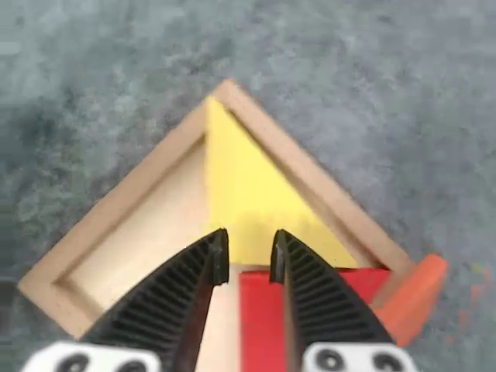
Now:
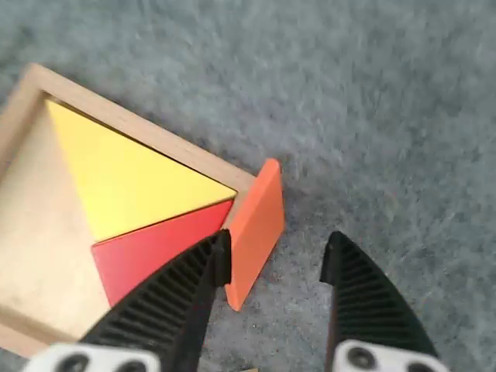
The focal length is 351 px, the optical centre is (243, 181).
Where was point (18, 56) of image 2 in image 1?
[211, 65]
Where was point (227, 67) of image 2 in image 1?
[406, 146]
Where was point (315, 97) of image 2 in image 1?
[478, 203]
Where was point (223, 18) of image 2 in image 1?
[416, 98]
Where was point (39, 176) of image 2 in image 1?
[193, 192]
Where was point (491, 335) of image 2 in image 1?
out of view
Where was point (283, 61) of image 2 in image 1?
[458, 159]
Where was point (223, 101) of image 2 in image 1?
[391, 178]
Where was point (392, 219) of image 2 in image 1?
out of view
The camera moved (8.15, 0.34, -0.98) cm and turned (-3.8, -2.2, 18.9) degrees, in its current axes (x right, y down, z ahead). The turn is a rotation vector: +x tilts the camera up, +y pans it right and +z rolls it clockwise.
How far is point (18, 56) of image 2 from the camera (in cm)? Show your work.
In image 1: (211, 65)
Lens distortion: small
With the camera's turn undone = (211, 65) rotated by (3.8, 2.2, -18.9) degrees = (183, 55)
Parallax in x = 183 - 18 = 165 px
Pixels from centre = 183 - 243 = -60 px
Depth = (focal length * move right - pixels from centre * move ahead) / parallax = (351 * 8.15 - (-60) * (-0.98)) / 165 = (2860.65 - 58.8) / 165 = 2801.85 / 165 = 17.0 cm
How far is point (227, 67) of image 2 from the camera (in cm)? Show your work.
In image 1: (406, 146)
Lens distortion: small
With the camera's turn undone = (406, 146) rotated by (3.8, 2.2, -18.9) degrees = (400, 67)
Parallax in x = 400 - 227 = 173 px
Pixels from centre = 400 - 243 = 157 px
Depth = (focal length * move right - pixels from centre * move ahead) / parallax = (351 * 8.15 - 157 * (-0.98)) / 173 = (2860.65 - (-153.86)) / 173 = 3014.51 / 173 = 17.4 cm
